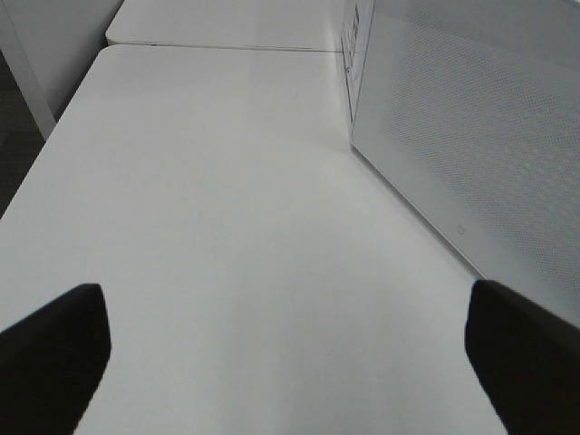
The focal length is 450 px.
1. What's the camera depth reading for the spot at (77, 121)?
53.5 cm.
2. What's the distance from my viewpoint to the spot at (540, 100)?
28.4 cm.
3. Please report the distance between the lens and the spot at (394, 58).
39.9 cm.
4. What's the camera's distance to the spot at (546, 36)?
26.7 cm.
5. Estimate the distance between the camera and the spot at (535, 386).
9.3 cm.
